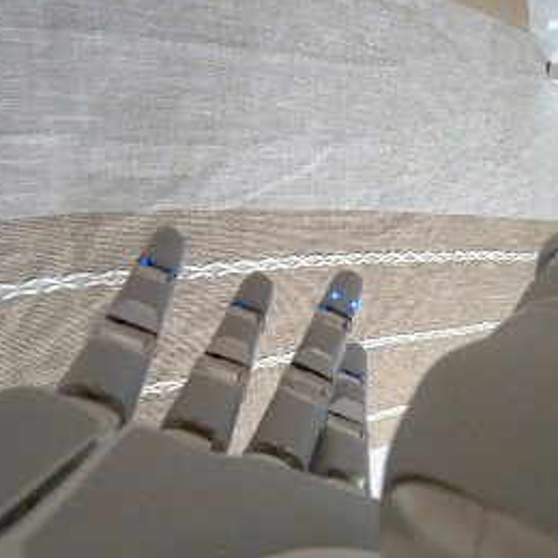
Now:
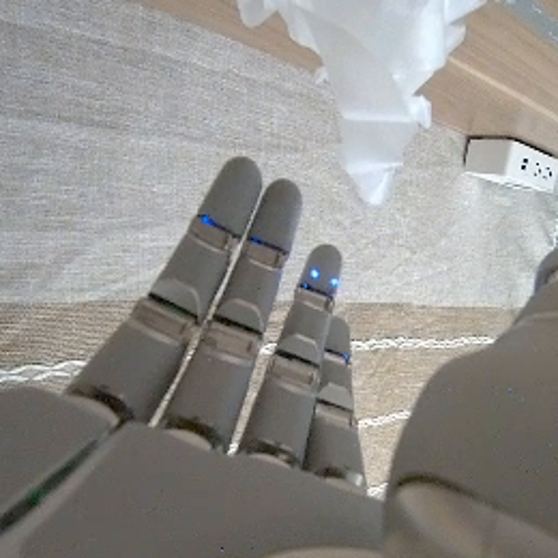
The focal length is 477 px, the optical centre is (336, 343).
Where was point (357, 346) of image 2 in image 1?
[443, 258]
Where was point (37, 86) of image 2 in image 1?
[186, 10]
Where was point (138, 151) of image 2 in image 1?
[265, 68]
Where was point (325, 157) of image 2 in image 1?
[420, 69]
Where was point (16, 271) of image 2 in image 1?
[172, 182]
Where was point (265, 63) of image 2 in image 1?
out of view
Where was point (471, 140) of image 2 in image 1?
hidden
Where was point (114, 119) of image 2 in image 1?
[246, 38]
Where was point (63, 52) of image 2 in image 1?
out of view
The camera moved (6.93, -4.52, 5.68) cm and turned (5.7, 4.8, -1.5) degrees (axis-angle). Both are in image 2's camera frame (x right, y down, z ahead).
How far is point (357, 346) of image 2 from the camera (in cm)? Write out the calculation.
In image 1: (443, 258)
Lens distortion: small, but non-square pixels can throw off triangulation
Depth: about 63.6 cm
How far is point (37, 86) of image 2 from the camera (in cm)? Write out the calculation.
In image 1: (186, 10)
Lens distortion: small, but non-square pixels can throw off triangulation
Depth: about 35.6 cm
